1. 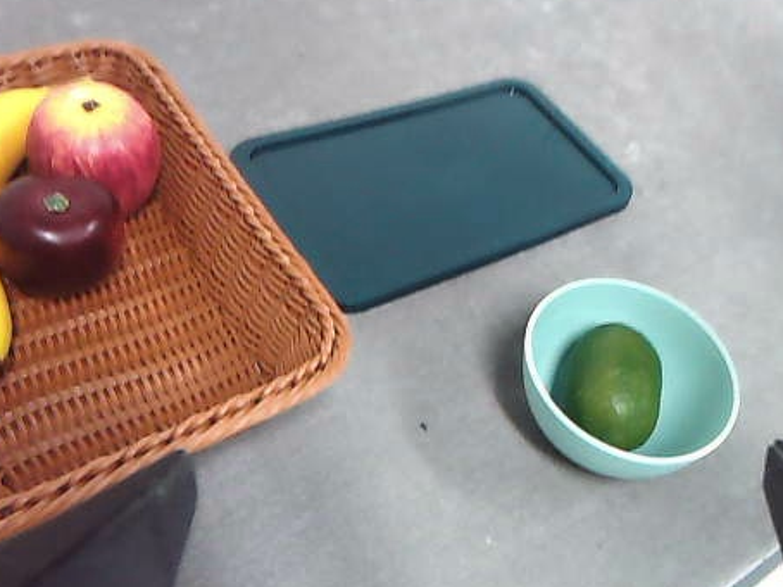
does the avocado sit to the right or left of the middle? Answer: right
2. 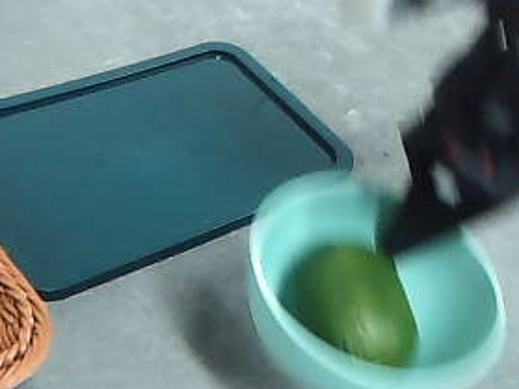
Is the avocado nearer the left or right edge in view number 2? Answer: right
